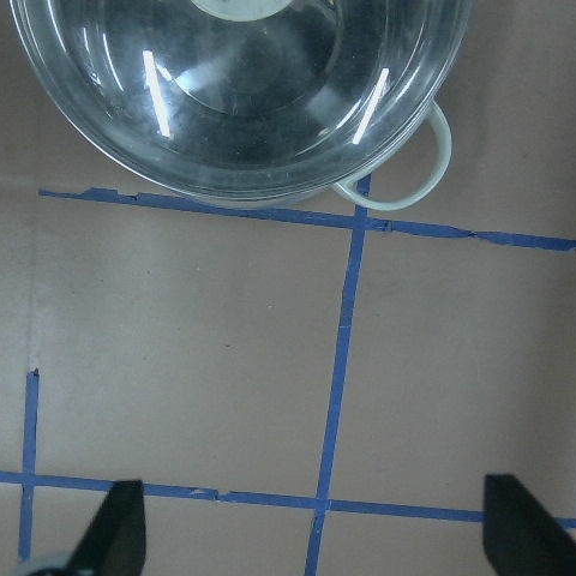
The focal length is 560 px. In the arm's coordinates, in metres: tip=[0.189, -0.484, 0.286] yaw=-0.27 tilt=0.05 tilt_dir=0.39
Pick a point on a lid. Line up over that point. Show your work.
Lid: at (251, 101)
Going straight down, the gripper lands at: (271, 330)
Gap right in the picture ≈ -0.013 m
Gap up in the picture ≈ 0.171 m
Picture right, in the arm's axes = (cos(yaw), sin(yaw)) = (cos(-0.27), sin(-0.27)) = (0.964, -0.267)
Picture up, in the arm's axes = (-sin(yaw), cos(yaw)) = (0.267, 0.964)
Move = gap right × picture right + gap up × picture up = -0.013 × (0.964, -0.267) + 0.171 × (0.267, 0.964) = (0.033, 0.168) m
Goal = tip + move = (0.189, -0.484) + (0.033, 0.168) = (0.222, -0.316) m
Length of the move = √(0.033² + 0.168²) = 0.171 m
Lined up to begin with (within 0.02 m)? 0.171 ≥ 0.02, so no
